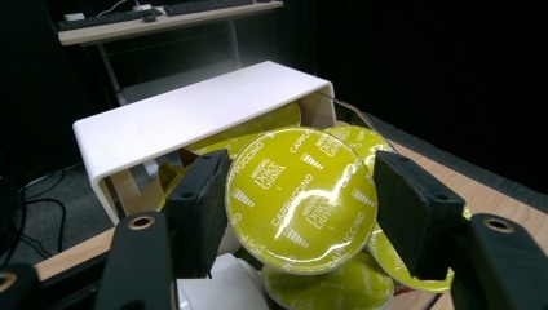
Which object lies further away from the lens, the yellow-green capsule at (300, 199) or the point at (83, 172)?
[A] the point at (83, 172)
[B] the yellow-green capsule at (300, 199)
A
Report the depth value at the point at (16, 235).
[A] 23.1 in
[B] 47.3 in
B
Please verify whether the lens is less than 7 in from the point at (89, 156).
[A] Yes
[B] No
A
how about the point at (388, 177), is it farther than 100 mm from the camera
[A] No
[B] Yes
A
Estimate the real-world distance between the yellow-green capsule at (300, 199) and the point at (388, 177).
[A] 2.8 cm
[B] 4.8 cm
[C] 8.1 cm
A
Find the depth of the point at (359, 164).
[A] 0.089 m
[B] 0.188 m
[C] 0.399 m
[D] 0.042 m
A
